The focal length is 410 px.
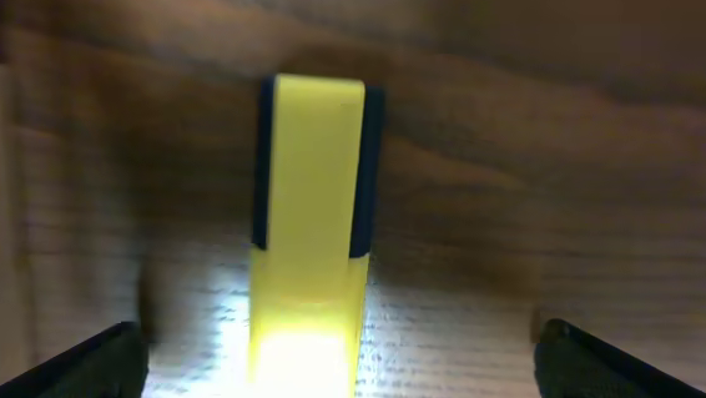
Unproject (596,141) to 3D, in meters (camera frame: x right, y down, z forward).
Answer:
(0.052, -0.012, 0.089)

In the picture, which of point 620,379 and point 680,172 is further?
point 680,172

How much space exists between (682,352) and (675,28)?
3.01 inches

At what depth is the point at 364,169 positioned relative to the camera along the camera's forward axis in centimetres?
7.6

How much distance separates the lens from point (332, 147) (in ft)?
0.240

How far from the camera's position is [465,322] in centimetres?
9.8

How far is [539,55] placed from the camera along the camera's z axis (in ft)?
0.276

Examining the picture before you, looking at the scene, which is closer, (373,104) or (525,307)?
(373,104)

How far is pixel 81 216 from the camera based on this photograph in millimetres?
89

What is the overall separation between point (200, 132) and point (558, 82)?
0.076 m

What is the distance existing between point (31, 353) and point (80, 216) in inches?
1.53

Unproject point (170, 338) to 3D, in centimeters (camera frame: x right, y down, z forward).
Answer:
(-4.5, 3.4, 9.7)

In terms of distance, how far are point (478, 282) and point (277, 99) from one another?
6.2 centimetres

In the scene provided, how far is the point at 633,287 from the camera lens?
97mm

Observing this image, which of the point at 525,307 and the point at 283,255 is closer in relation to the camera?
the point at 283,255

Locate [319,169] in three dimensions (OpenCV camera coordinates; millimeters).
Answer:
(-6, -5, 74)

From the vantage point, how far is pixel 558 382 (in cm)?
8.8

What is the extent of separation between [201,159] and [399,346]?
0.211ft

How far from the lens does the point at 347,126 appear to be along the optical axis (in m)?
0.072

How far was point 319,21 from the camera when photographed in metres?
0.081

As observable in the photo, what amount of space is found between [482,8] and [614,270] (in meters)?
0.067
